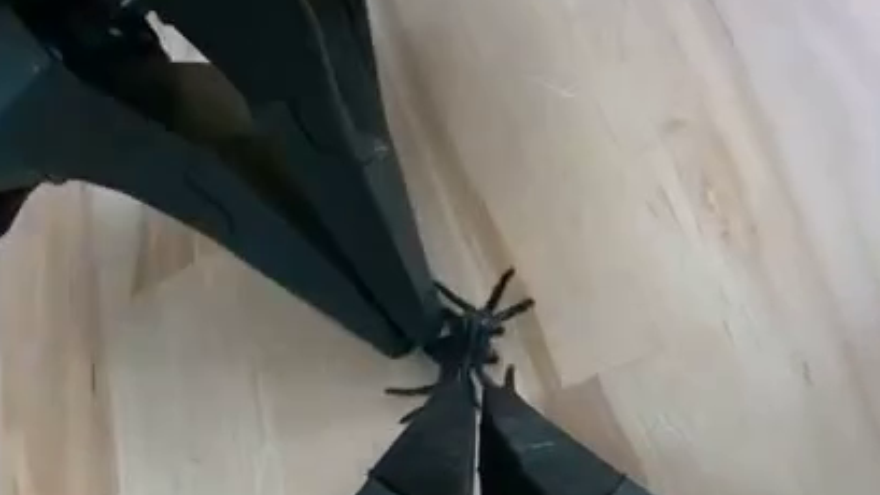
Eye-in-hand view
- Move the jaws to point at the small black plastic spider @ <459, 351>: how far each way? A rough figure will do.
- 3 mm to the left and 1 mm up
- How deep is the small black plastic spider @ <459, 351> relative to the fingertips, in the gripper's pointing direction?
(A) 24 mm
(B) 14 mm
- A
